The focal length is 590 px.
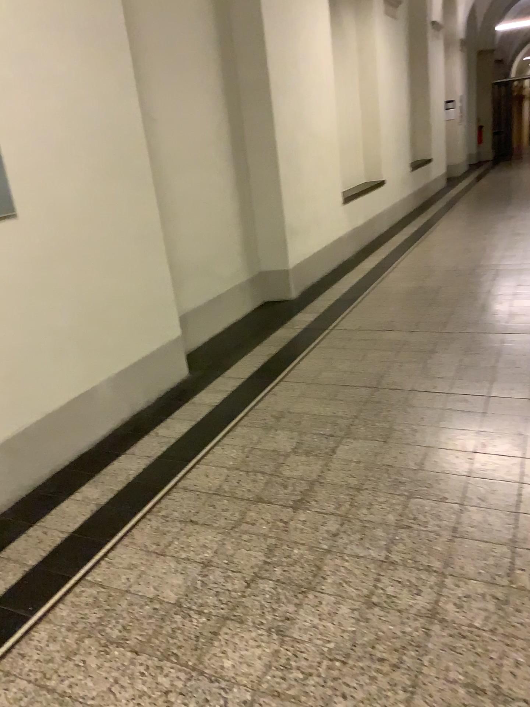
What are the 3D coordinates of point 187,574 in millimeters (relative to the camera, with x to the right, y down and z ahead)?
(-269, 808, 2076)

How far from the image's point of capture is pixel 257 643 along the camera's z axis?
1.75 m

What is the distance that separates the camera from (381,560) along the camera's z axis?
2.04 m

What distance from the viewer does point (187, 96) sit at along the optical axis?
4309 millimetres

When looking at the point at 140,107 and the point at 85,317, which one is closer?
the point at 85,317

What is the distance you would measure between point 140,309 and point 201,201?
1.41m

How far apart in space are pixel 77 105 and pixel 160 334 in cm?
140

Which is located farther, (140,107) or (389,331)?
(389,331)

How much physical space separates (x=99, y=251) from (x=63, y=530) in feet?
4.82

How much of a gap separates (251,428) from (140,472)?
0.63 meters

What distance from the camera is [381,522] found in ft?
7.33

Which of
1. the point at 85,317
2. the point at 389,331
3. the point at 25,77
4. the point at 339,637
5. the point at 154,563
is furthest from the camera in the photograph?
the point at 389,331

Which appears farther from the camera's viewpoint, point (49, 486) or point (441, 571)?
point (49, 486)

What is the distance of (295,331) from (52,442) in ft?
7.00

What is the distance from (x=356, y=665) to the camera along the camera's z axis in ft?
5.42

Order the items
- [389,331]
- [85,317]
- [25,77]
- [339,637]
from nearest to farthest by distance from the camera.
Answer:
[339,637], [25,77], [85,317], [389,331]

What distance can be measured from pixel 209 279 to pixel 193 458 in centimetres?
220

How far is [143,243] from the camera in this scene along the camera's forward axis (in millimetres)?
3537

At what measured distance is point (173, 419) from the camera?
10.9 feet

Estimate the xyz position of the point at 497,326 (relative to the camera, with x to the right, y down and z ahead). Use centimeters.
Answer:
(163, -14, 411)

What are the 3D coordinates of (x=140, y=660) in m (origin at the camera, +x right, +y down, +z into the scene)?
(-0.37, 0.94, 1.75)

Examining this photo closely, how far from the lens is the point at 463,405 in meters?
3.03

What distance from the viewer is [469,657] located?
5.34 feet
